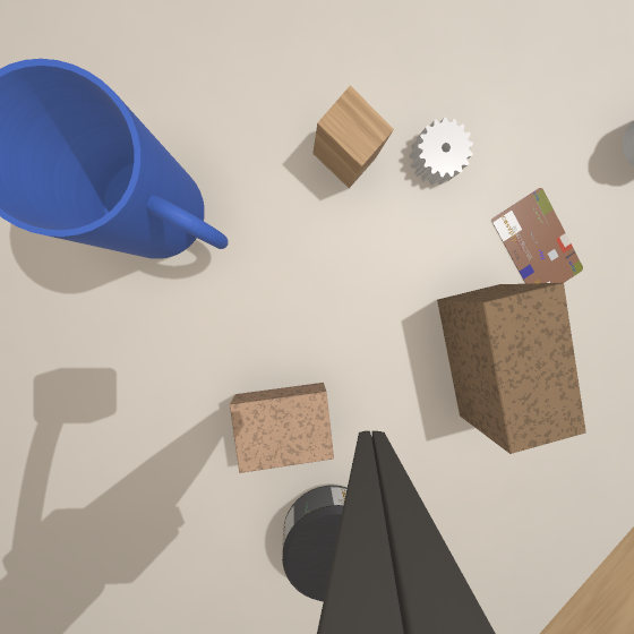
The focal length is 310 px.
**Tell me which of the mug at <91, 166> and the spot at pixel <632, 390> sits nearer to the lens.**
mug at <91, 166>

**Tell me which of the box at <514, 363> and the gear at <440, 151> sits nearer to the lens.**
box

**Tell me which of the can at <311, 539> and the block at <350, 137> sits nearer to the lens.**
block

**Is the separation between the card at <537, 240> and the camera under 40 centimeters? Return a boolean.**
True

**Depth estimate for the spot at pixel <87, 531>, please. Measure in cm.**
26.8

**depth of the spot at pixel <403, 69>
Measure in cm.**
25.5

